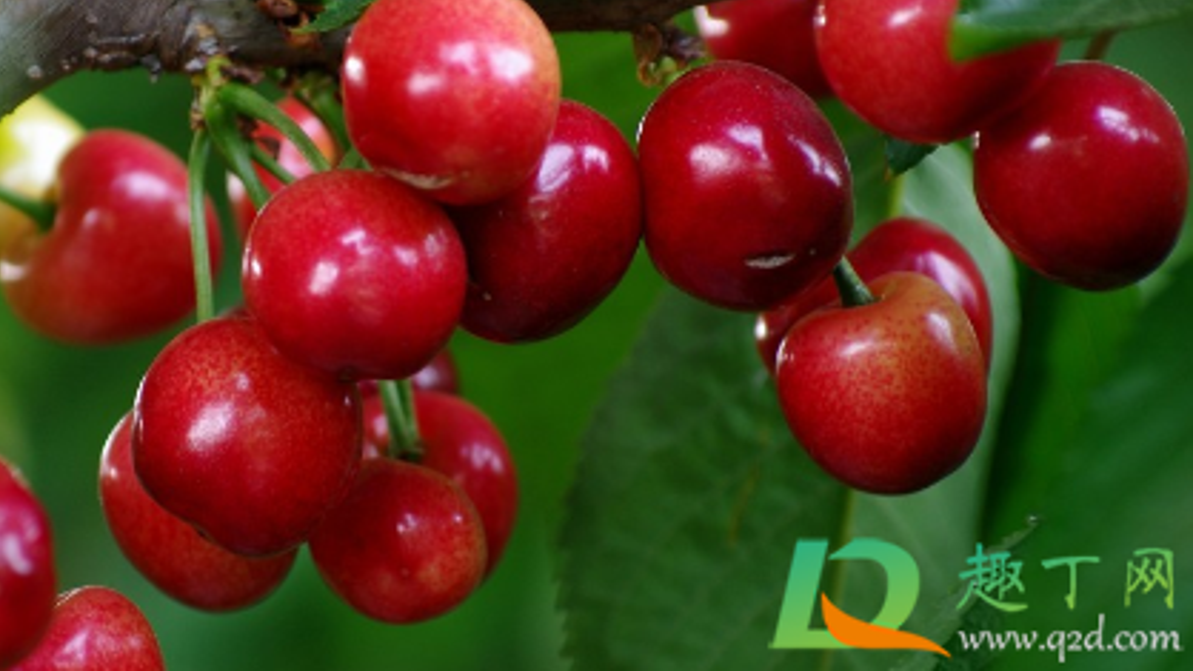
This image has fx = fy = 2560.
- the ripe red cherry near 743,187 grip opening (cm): 2.2
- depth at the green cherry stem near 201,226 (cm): 25.0
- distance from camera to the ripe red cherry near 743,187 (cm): 22.5
